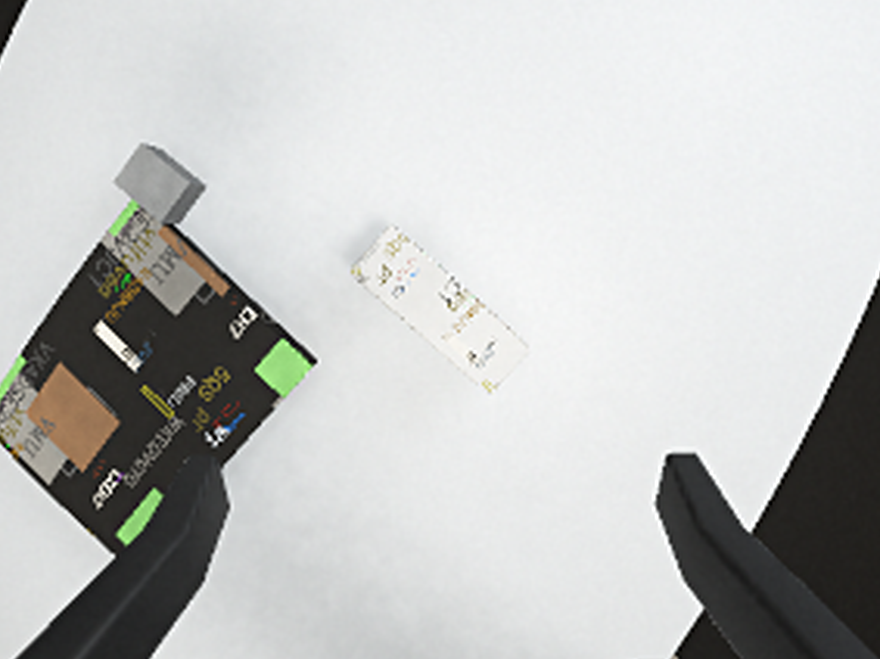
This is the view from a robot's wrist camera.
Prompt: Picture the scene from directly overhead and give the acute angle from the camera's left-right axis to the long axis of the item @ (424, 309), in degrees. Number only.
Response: 42

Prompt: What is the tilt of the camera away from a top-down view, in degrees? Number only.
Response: 8

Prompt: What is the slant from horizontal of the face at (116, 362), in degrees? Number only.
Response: 0

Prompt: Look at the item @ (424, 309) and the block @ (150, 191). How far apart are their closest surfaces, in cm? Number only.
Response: 11

